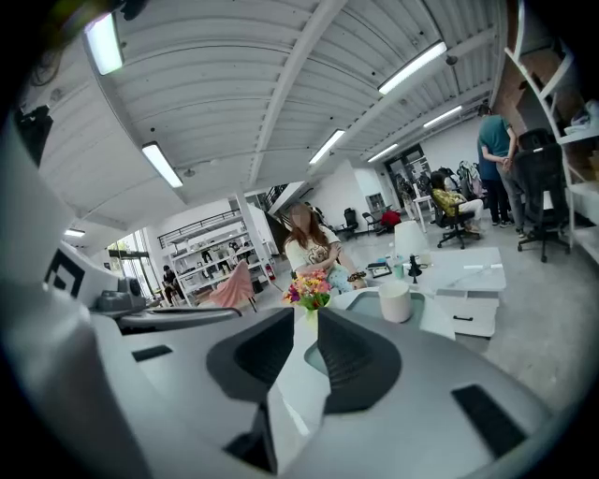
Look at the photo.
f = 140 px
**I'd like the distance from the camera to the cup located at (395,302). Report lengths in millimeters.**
It's about 297 millimeters away.

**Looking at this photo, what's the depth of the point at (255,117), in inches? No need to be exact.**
Approximately 69 inches.

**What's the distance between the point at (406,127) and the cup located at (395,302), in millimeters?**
About 5368 millimeters.

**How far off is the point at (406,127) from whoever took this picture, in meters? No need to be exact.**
I'd estimate 3.07 meters.

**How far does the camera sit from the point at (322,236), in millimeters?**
Its depth is about 1170 millimeters.

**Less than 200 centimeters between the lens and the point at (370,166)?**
No

